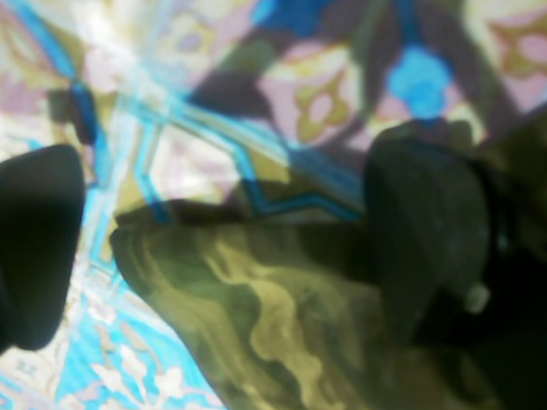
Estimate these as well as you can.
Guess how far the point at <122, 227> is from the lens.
14.6cm
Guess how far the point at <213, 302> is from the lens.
14.6cm
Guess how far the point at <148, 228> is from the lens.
14.3cm
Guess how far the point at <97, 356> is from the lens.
18.6cm
